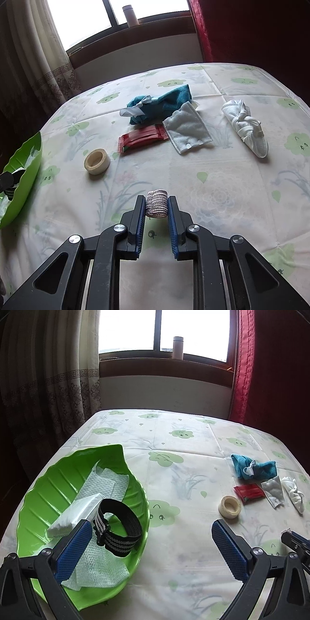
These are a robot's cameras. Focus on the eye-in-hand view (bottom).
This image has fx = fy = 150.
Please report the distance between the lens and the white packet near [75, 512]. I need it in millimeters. Roughly 131 mm.
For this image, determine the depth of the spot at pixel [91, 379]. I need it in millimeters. Roughly 681 mm.
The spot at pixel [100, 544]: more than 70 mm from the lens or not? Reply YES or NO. YES.
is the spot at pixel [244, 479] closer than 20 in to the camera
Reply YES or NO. YES.
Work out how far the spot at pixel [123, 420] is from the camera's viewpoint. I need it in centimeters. Roughly 43.1 cm.
